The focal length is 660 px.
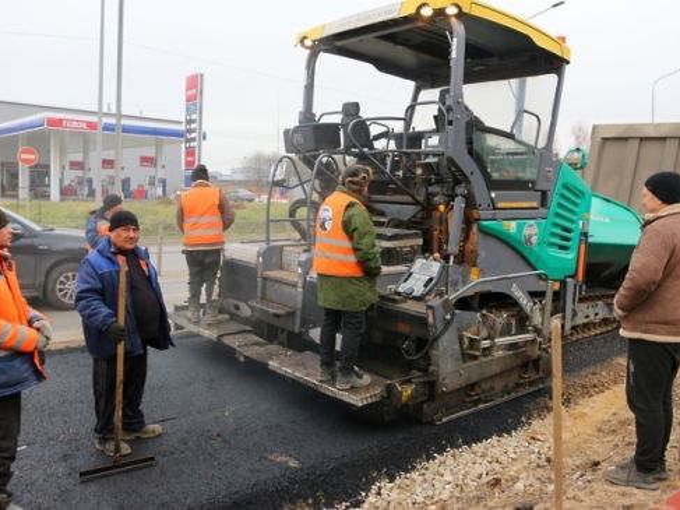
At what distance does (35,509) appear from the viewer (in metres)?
3.44

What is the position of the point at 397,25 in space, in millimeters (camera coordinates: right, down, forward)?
(453, -1814, 5198)

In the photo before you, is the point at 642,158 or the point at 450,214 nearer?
the point at 450,214

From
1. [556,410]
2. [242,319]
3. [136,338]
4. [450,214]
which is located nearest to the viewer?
[556,410]

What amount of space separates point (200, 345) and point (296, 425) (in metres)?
2.38

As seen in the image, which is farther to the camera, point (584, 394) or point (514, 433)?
point (584, 394)

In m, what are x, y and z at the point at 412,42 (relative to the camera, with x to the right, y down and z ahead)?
(0.65, -1.89, 5.84)

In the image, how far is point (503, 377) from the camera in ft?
17.4

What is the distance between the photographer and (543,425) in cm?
488

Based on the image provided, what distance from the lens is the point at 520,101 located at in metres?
5.85

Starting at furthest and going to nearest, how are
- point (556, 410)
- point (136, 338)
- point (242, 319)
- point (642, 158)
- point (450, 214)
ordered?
point (642, 158)
point (242, 319)
point (450, 214)
point (136, 338)
point (556, 410)

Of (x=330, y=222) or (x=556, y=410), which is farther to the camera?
(x=330, y=222)

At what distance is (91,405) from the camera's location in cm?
494

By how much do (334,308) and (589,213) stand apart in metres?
3.30

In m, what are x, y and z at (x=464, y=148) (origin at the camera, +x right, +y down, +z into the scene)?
(0.94, -0.81, 4.99)

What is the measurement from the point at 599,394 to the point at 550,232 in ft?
4.78

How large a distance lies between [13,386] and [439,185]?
11.4 ft

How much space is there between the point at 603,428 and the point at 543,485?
4.02 ft

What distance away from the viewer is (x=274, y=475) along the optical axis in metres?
3.91

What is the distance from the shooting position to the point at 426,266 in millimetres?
5014

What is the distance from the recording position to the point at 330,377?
458 centimetres

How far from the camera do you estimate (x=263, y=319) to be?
5.58 metres

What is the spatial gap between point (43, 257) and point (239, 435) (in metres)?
4.92
